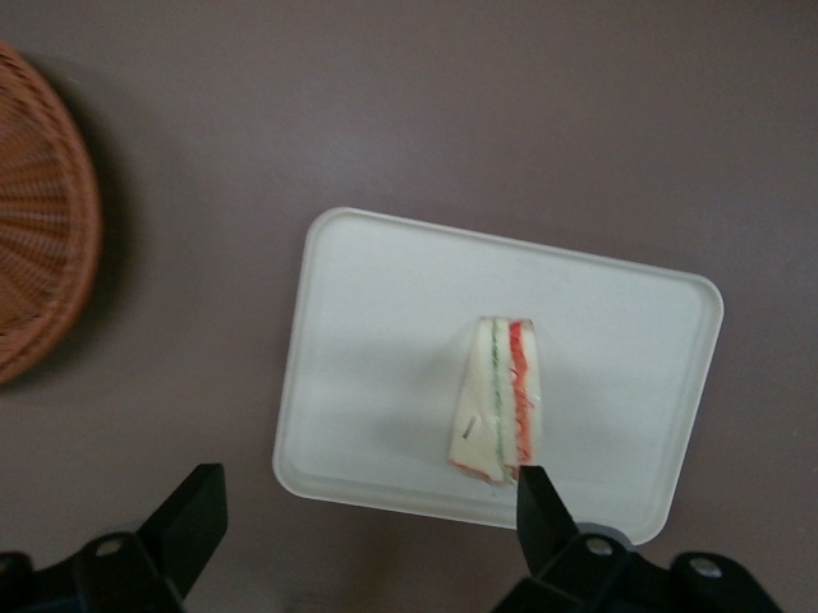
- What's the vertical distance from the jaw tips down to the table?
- around 0.285 m
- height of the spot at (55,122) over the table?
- around 0.054 m
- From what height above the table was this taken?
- around 0.439 m
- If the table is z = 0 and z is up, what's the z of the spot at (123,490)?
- around 0.000 m
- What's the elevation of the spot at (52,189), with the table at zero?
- around 0.016 m
